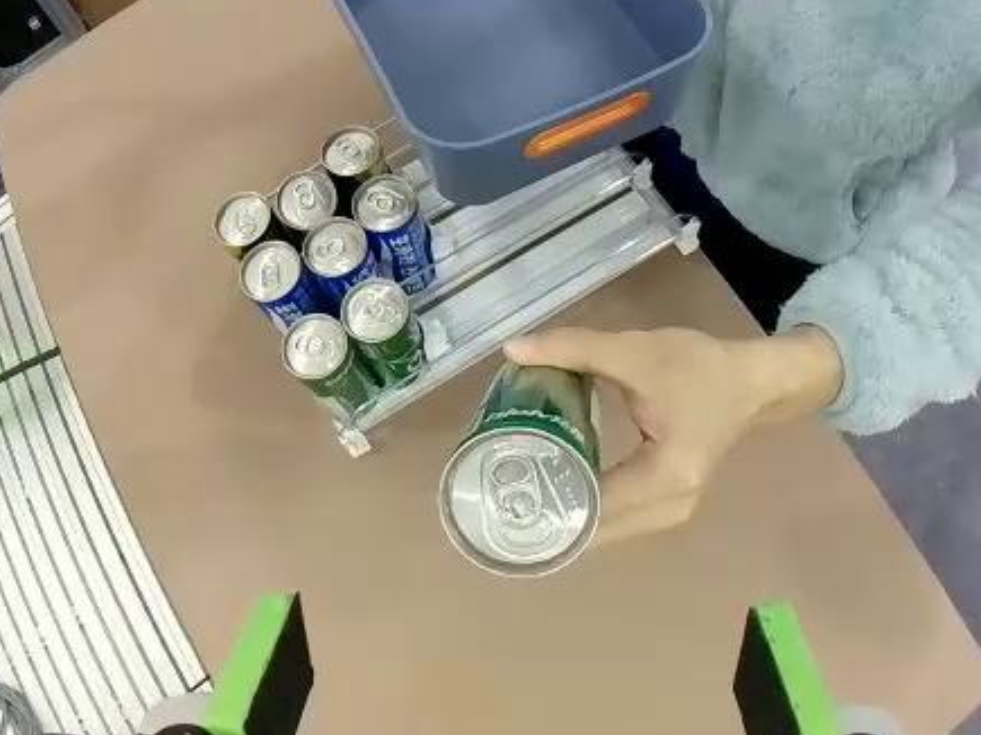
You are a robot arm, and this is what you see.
the green can near (379, 321) distance to camera: 59.9 centimeters
the green can near (379, 321) span across: 4.7 centimeters
